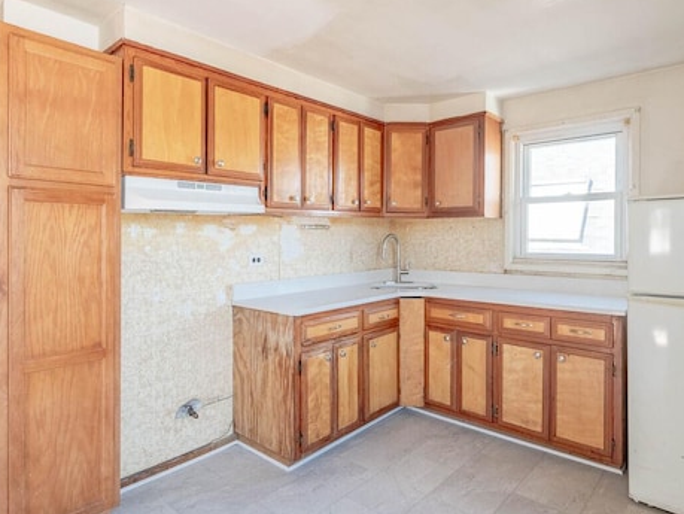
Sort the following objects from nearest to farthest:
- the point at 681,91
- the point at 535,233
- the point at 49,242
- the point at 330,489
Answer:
1. the point at 49,242
2. the point at 330,489
3. the point at 681,91
4. the point at 535,233

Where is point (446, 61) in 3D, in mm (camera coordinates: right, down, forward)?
(675, -1270, 2862)

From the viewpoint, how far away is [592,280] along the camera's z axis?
329 centimetres

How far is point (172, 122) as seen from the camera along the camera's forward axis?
7.59 feet

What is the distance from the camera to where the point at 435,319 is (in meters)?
3.40

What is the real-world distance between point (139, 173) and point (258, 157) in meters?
0.76

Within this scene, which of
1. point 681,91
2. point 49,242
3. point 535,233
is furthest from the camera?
point 535,233

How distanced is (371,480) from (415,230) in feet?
7.65

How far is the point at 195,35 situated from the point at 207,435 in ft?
8.02

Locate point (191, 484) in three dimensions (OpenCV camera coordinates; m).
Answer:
(-0.86, 1.30, 2.50)

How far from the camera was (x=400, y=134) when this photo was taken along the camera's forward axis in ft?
12.3

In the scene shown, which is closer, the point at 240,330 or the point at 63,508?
the point at 63,508

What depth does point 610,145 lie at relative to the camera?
3251 mm

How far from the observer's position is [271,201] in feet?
9.27

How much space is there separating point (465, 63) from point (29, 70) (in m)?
2.44

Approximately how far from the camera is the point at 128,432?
8.13 feet

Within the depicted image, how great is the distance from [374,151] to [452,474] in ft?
7.99

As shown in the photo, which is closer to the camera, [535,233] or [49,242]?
[49,242]

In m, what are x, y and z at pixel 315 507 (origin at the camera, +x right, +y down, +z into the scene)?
(-0.14, 1.30, 2.30)

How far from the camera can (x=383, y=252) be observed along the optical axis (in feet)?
14.1

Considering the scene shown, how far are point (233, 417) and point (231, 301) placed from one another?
795mm

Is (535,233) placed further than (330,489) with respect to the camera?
Yes

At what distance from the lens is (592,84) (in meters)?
3.27
